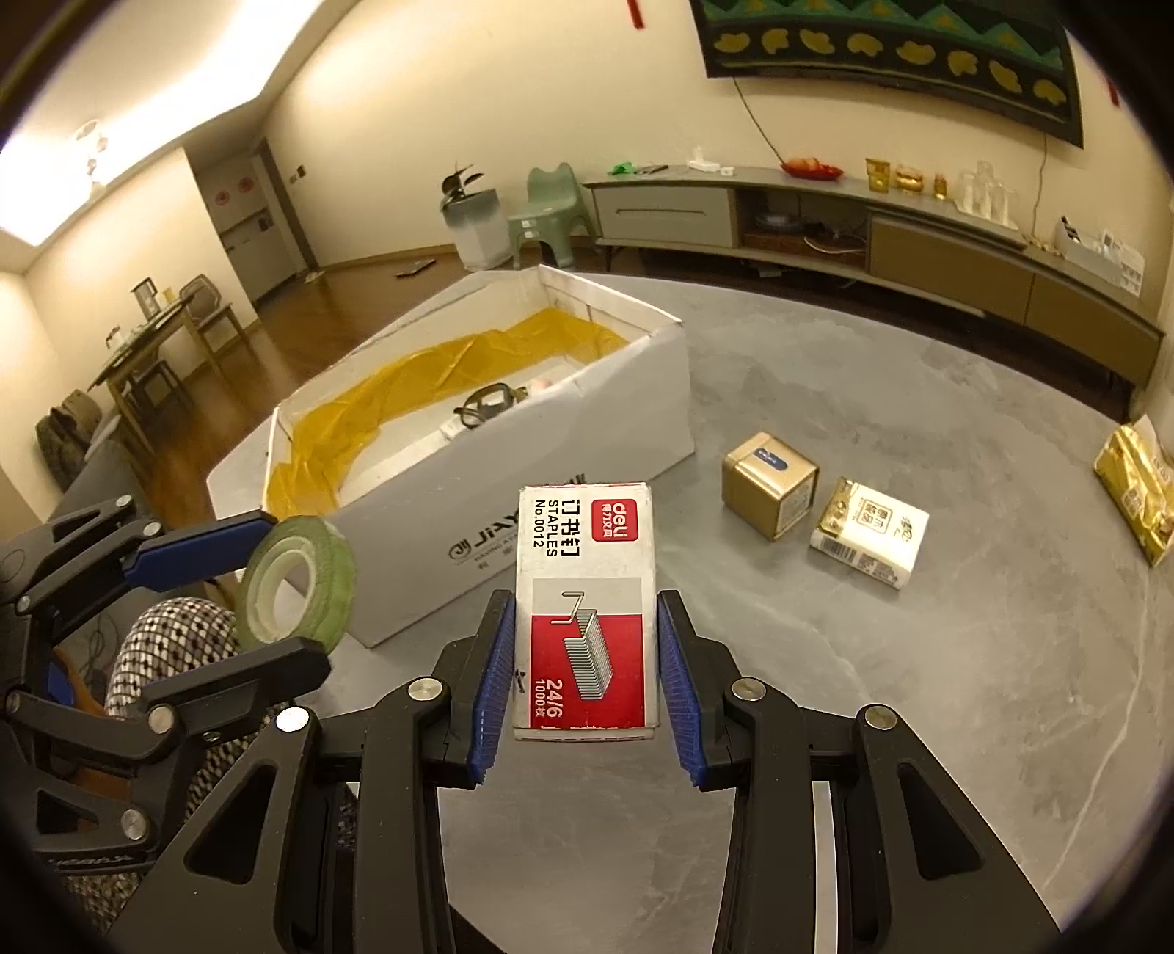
Input: In this image, is the box near x=585, y=634 narrower than 1.6cm?
Output: no
Input: Depth of the box near x=585, y=634 from the viewer?
Output: about 11.2cm
